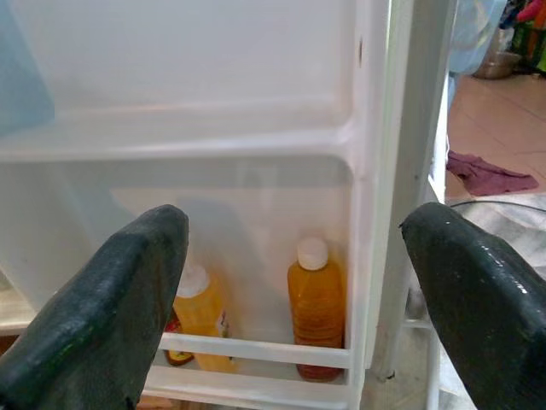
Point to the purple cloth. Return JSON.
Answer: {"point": [486, 175]}
